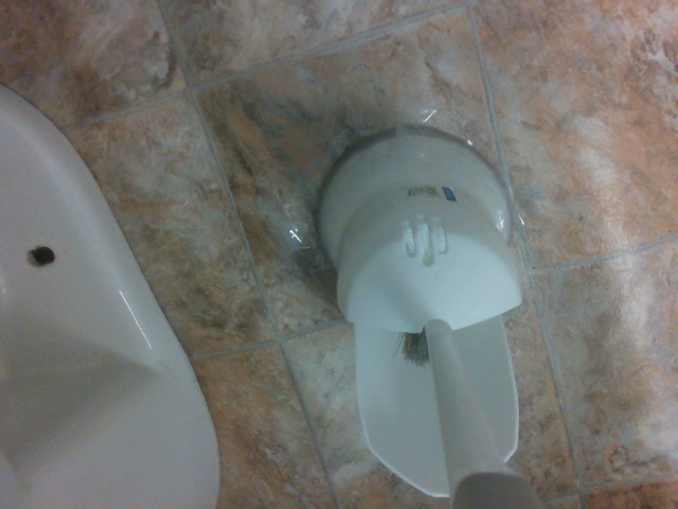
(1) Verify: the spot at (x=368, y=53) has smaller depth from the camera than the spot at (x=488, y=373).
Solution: no
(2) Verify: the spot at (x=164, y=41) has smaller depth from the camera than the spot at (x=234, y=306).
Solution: yes
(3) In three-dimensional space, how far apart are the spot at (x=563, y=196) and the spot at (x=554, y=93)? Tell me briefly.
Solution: Straight line: 7.5 centimetres.
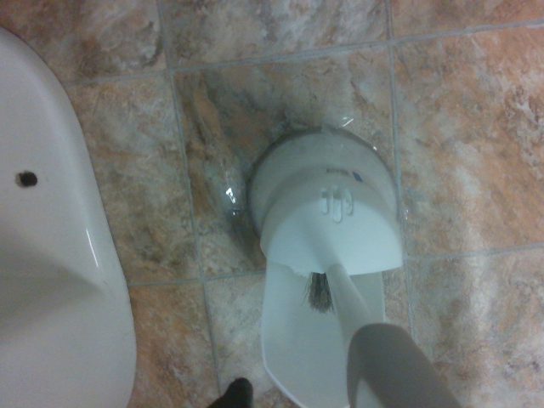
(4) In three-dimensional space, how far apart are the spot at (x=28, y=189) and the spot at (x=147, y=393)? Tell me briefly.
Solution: Straight line: 24.1 centimetres.
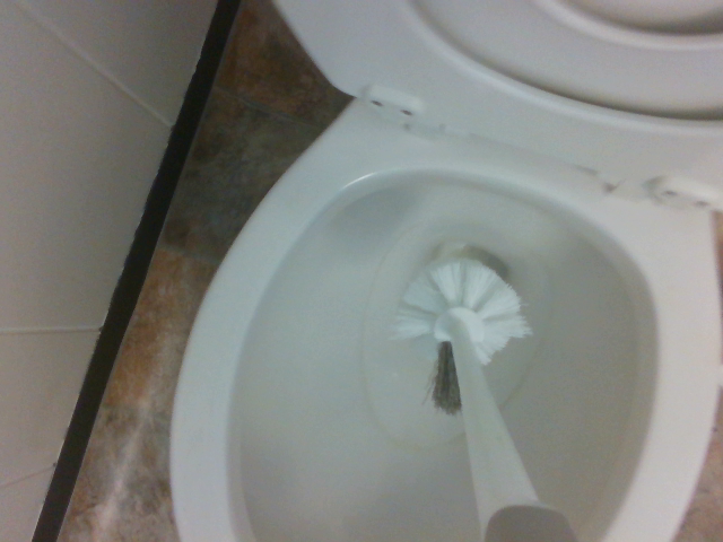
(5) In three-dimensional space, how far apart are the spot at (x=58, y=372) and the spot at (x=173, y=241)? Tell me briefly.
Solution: Straight line: 19.6 centimetres.
